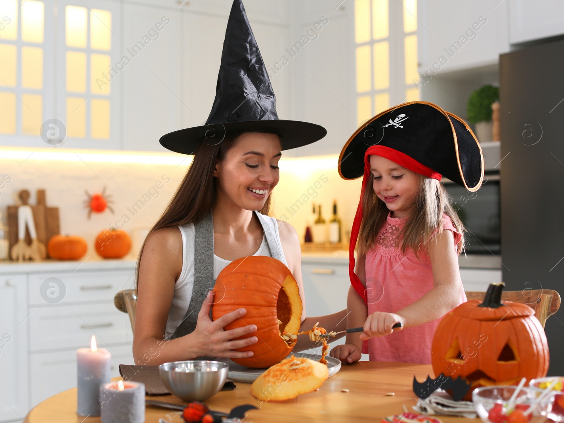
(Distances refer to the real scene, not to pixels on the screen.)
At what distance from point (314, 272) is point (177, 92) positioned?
1453 millimetres

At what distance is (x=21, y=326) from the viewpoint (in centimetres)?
310

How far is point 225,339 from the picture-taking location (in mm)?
1168

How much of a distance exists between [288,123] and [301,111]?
2.64m

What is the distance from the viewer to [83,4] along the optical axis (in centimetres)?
353

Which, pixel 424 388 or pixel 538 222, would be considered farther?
pixel 538 222

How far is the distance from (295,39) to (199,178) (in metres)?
2.85

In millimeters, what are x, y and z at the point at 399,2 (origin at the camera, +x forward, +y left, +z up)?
(3548, -711, 1264)

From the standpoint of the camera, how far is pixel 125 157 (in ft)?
12.9

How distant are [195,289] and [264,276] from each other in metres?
0.35

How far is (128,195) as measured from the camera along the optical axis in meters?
3.96

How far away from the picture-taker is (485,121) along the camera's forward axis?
3.08 m

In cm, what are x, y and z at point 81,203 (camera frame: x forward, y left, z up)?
(381, 129, 5)

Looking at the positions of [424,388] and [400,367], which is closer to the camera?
[424,388]

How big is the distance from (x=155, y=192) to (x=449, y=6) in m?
2.23

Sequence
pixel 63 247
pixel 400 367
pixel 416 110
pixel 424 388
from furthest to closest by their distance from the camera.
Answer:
pixel 63 247 → pixel 416 110 → pixel 400 367 → pixel 424 388

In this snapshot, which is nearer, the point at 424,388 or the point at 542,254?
the point at 424,388

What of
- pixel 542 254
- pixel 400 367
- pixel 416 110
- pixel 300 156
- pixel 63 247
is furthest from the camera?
pixel 300 156

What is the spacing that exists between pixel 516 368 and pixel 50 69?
10.5 feet

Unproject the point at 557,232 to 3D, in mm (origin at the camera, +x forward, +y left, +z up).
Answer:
(2613, -1235, -92)

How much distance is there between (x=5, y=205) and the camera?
357cm

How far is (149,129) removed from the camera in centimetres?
371

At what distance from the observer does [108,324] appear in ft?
11.0
